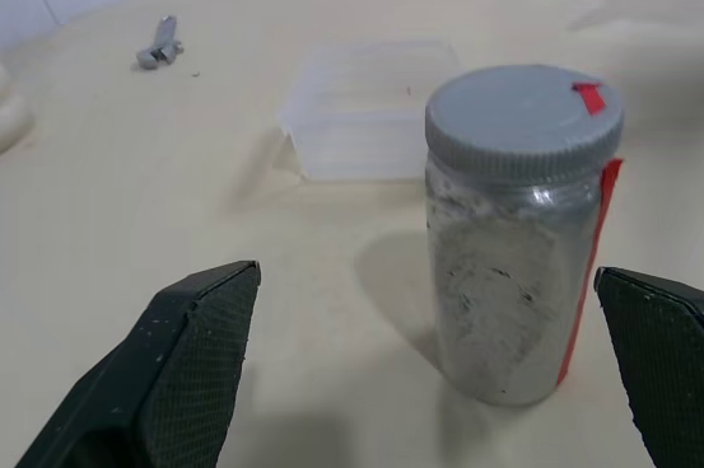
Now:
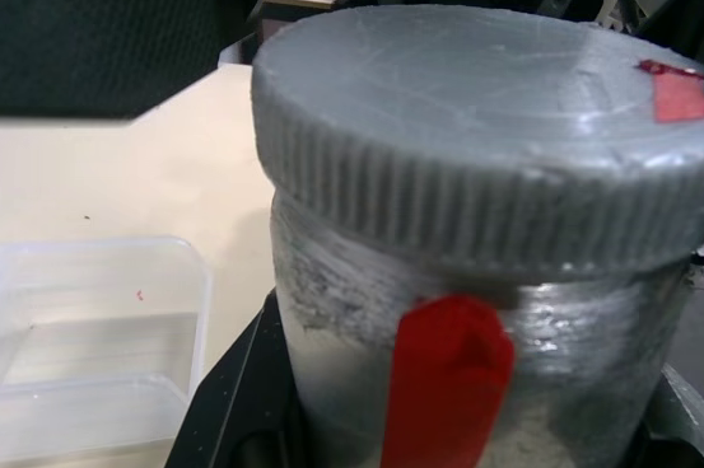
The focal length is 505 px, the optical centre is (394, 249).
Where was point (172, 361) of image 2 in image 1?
hidden
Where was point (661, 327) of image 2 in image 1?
on the gripper
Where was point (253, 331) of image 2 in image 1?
on the gripper
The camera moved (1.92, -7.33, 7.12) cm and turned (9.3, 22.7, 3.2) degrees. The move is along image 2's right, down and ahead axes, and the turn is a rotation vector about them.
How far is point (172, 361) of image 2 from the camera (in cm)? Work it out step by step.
Match in image 1: hidden, so can't triangulate
Depth: about 24.9 cm
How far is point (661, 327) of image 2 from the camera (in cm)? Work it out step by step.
Match in image 1: it moves with the camera, so can't triangulate
Depth: about 5.7 cm
